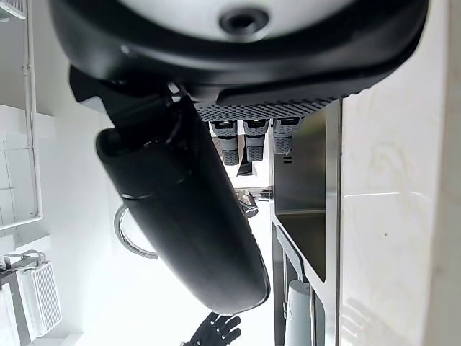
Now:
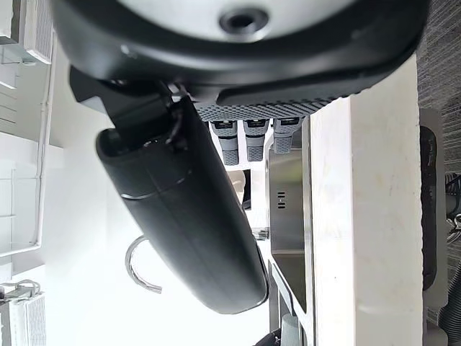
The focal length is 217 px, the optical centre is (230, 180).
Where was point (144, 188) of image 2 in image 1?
on the gripper
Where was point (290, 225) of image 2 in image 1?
[299, 183]
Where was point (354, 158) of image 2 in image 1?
[443, 16]
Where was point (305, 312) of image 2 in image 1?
[323, 280]
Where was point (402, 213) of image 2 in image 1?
out of view
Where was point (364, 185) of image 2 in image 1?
[460, 67]
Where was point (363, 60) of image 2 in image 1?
on the gripper
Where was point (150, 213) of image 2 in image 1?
on the gripper
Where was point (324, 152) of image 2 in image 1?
hidden
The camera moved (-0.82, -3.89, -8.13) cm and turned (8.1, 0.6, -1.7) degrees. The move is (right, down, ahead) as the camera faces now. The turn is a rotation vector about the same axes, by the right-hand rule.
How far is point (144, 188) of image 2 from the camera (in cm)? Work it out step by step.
Match in image 1: it moves with the camera, so can't triangulate
Depth: about 5.6 cm
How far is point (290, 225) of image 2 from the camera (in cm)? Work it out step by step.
Match in image 1: (299, 183)
Lens distortion: small
Without the rotation = (299, 183) rotated by (-8.1, -0.6, 1.7) degrees = (297, 216)
Disparity in y = 216 - 225 = -9 px, too small to triangulate
Depth: about 56.2 cm
